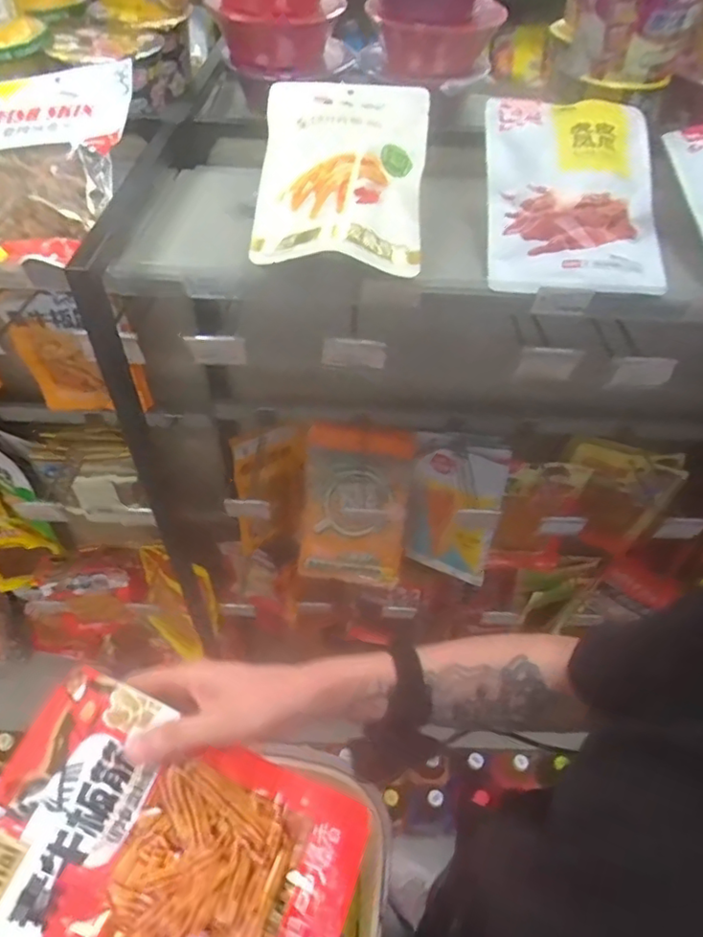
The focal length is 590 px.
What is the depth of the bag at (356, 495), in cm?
100.4
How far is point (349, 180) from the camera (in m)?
0.552
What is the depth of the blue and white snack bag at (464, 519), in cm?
101.1
